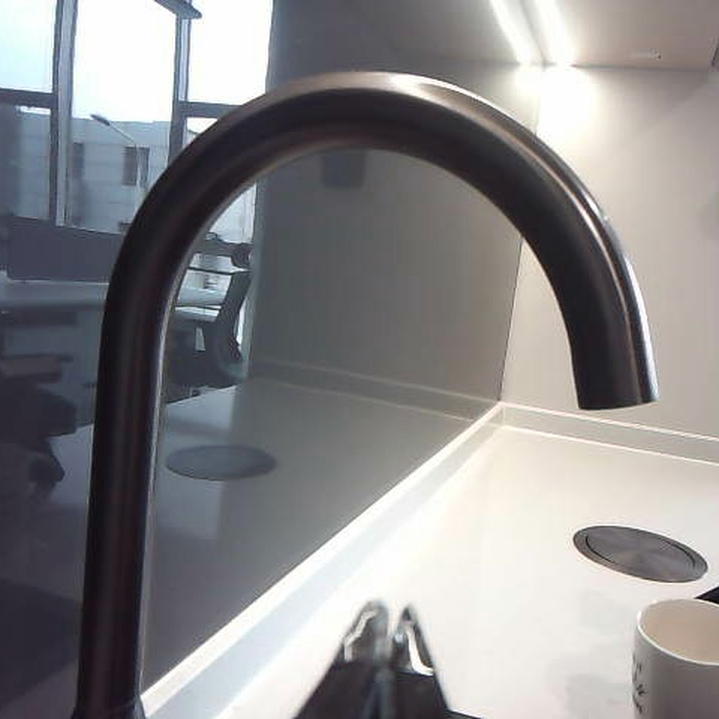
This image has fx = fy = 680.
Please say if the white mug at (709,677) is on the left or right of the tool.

Pretty sure it's right.

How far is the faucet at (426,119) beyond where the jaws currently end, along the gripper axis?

I'd say 15.0 cm.

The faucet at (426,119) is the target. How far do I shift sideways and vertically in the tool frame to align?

The gripper should go 0.2 cm left and 4.4 cm up.

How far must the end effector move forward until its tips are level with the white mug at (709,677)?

24.0 cm forward.

